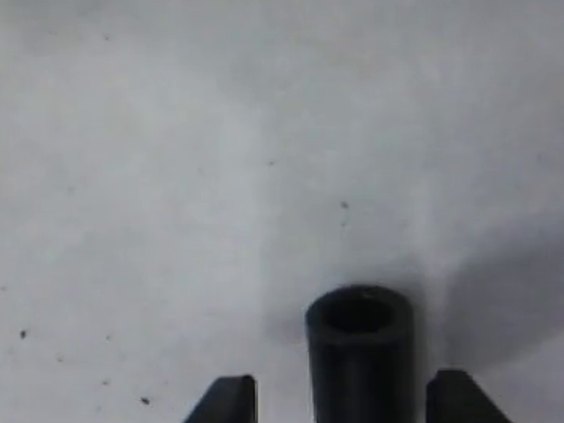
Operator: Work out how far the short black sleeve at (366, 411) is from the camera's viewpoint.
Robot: 12.3 cm
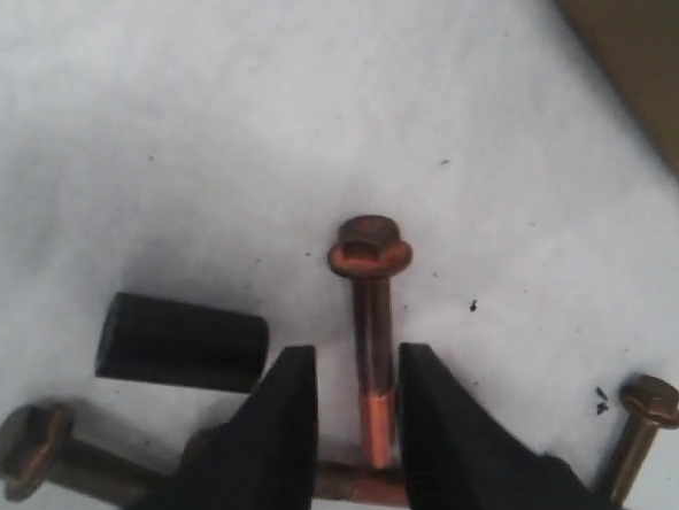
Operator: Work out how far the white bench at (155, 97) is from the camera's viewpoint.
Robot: 11.7 cm
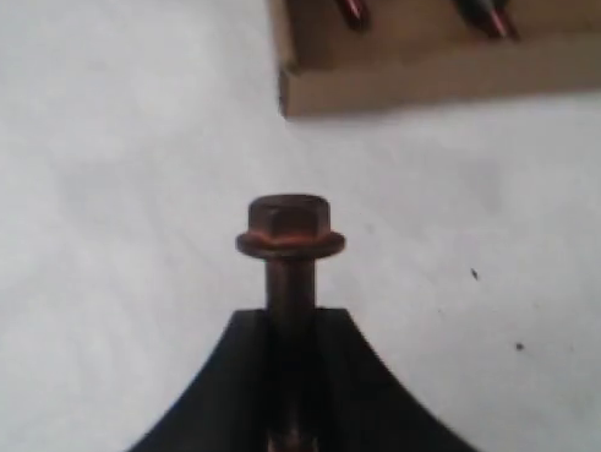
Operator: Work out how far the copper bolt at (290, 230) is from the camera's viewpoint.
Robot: 10.3 cm
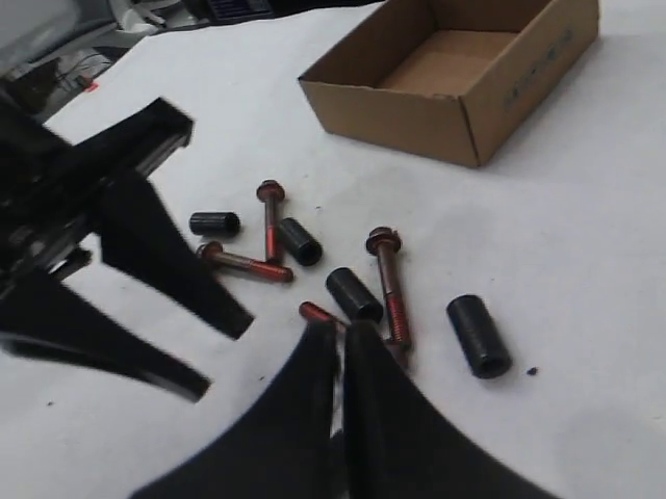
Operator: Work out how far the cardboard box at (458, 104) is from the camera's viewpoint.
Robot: 29.4 cm
